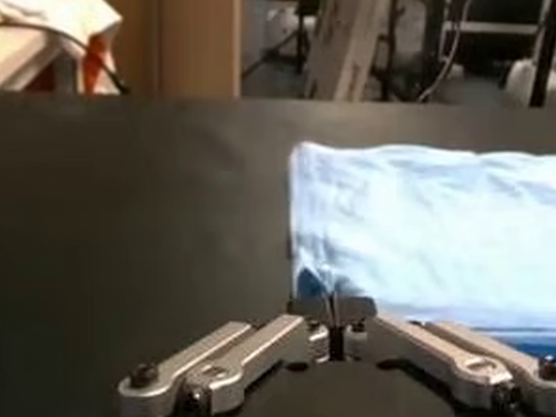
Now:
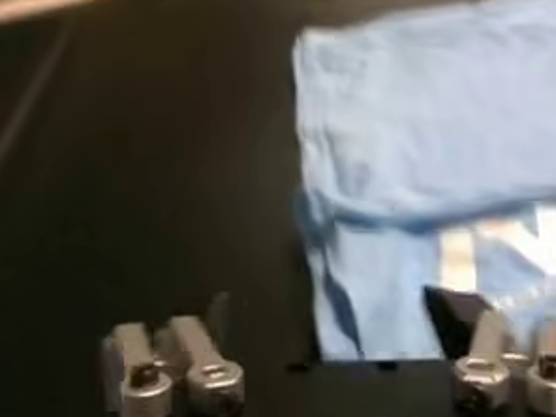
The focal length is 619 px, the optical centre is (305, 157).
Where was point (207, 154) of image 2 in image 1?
out of view
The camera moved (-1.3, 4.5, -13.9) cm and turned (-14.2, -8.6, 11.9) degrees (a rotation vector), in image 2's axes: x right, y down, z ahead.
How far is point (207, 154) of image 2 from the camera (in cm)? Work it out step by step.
In image 1: out of view, so can't triangulate
Depth: about 40.0 cm
